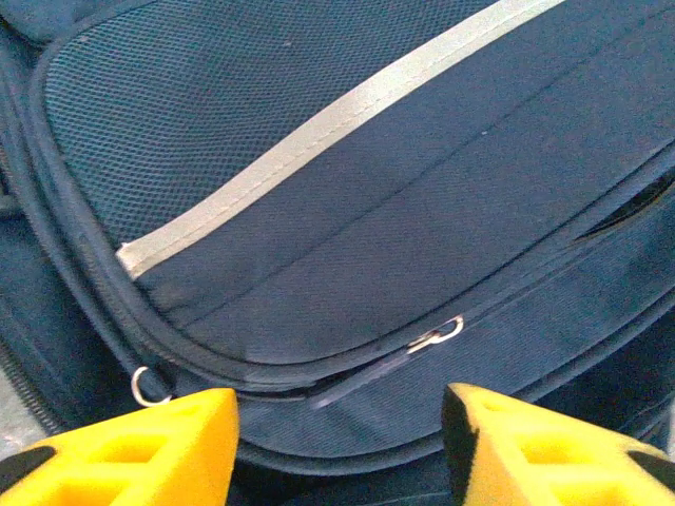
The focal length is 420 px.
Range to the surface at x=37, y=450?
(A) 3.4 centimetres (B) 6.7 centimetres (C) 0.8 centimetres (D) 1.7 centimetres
B
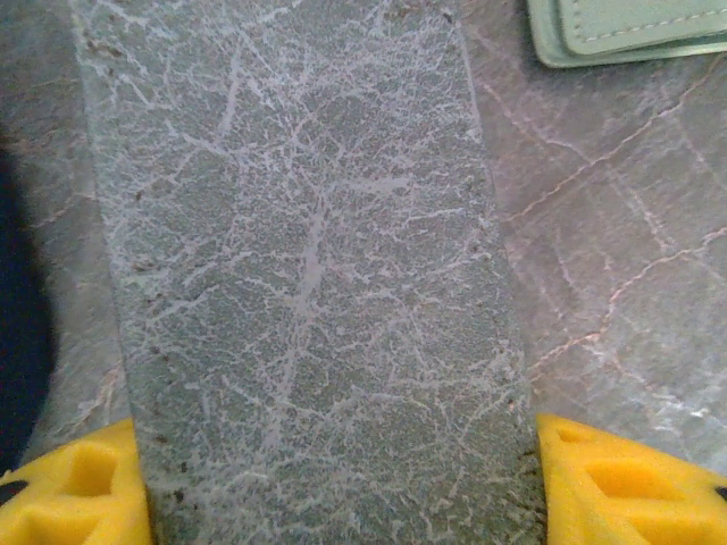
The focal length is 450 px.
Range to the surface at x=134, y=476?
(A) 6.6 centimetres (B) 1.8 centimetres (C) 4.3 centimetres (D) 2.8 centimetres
A
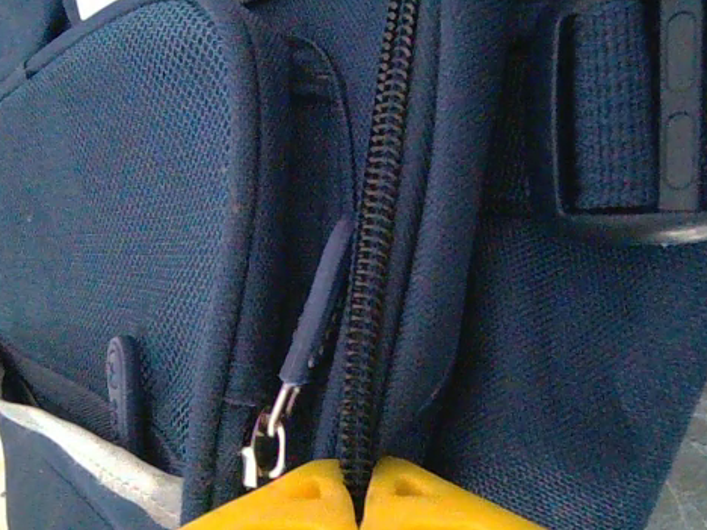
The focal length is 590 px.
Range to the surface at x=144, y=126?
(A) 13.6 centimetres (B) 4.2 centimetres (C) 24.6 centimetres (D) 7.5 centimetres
A
